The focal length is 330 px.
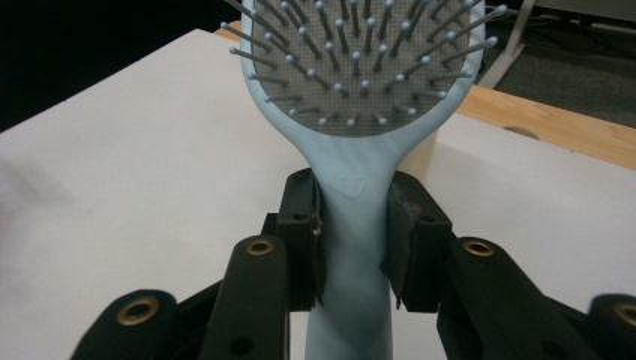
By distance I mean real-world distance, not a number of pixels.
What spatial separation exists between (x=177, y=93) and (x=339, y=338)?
1.463ft

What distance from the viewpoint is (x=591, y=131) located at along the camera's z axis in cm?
37.7

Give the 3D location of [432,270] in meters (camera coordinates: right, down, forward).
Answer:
(0.027, 0.021, 0.075)

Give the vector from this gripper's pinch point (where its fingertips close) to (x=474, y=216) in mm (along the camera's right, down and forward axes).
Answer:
(133, 24, 179)

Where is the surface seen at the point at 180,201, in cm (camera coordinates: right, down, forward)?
(-13.8, 2.1, 33.0)

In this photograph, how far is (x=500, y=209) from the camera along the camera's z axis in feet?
0.965

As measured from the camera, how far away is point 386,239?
0.093m

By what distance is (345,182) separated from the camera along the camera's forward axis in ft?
0.291

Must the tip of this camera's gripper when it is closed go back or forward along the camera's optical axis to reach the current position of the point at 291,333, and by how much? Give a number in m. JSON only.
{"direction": "forward", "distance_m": 0.128}

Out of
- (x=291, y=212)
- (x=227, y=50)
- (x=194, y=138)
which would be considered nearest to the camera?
(x=291, y=212)

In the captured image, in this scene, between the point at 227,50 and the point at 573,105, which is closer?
the point at 227,50

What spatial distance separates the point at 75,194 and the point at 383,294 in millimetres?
377

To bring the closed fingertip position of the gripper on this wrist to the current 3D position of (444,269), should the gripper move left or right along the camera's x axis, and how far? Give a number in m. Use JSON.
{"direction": "right", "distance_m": 0.020}

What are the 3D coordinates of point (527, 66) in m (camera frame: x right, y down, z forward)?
(0.991, -0.537, 1.521)

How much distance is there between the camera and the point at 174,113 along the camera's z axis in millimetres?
426

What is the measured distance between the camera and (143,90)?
0.466 metres

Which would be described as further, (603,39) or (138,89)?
(603,39)

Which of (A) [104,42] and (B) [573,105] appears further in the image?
(B) [573,105]

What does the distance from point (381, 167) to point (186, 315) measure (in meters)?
0.058

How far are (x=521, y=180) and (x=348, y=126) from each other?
0.969 feet

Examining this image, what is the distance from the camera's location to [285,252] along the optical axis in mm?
69

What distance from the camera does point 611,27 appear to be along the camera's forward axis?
1.656m

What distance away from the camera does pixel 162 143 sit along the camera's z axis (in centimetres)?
38.9

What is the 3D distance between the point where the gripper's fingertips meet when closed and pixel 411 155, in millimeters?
132

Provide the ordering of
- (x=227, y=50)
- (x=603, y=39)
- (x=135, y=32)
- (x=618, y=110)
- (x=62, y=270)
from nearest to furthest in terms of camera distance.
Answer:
1. (x=62, y=270)
2. (x=227, y=50)
3. (x=135, y=32)
4. (x=618, y=110)
5. (x=603, y=39)

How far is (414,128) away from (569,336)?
54mm

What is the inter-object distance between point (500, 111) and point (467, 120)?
70 millimetres
